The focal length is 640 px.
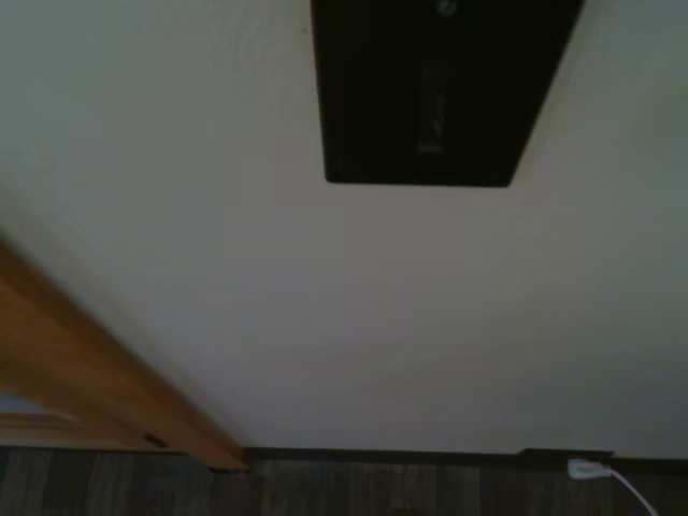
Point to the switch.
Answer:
(440, 90)

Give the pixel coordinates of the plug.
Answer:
(585, 469)

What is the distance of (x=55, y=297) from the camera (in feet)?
1.277
